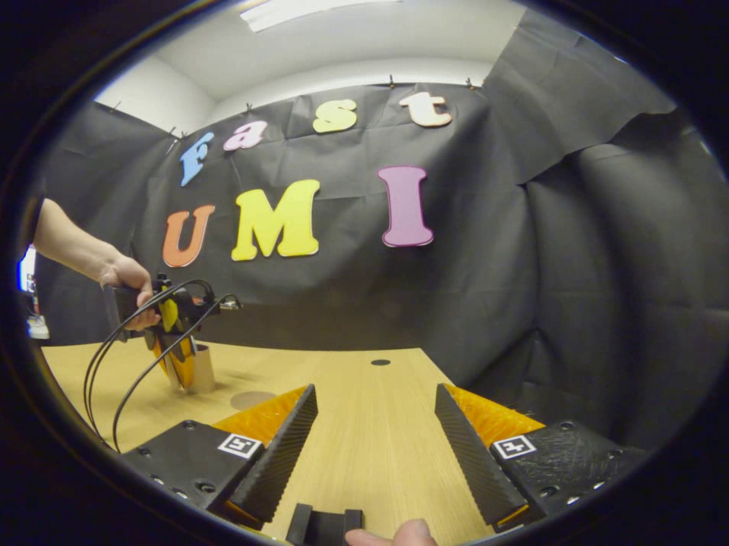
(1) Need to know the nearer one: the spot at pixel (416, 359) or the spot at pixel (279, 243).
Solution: The spot at pixel (416, 359).
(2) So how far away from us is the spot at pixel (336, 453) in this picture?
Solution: 24 cm.
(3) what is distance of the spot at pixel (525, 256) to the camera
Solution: 64 cm.
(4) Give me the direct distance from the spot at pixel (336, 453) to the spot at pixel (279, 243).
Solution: 78 cm.
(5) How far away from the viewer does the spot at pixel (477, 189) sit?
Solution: 72 cm.
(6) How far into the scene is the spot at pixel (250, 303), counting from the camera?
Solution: 82 cm.
